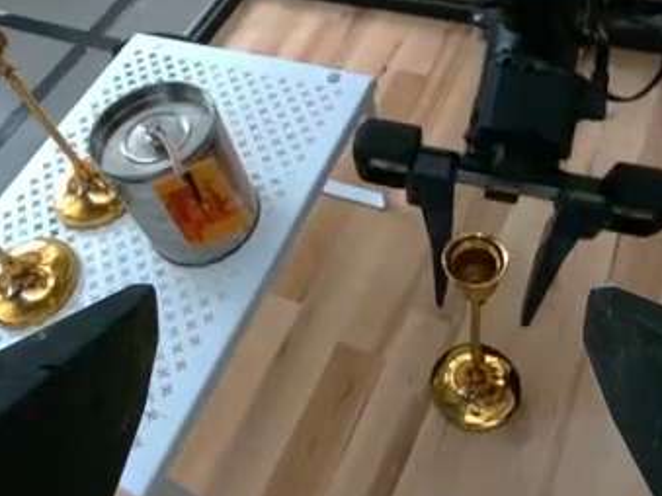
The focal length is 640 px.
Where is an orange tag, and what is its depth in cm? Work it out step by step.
Position in the image: (211, 217)
Endpoints: (175, 222), (229, 189)
Span in the image = sqrt((229 - 175)**2 + (222 - 189)**2) = 63 px
Actual span ~ 3.5 cm
Distance from the camera = focal length * actual span / span in the image = 640 * 3.5 / 63 = 35.6 cm
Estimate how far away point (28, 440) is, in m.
0.068
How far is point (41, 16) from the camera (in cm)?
248.3
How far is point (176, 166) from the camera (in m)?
0.330
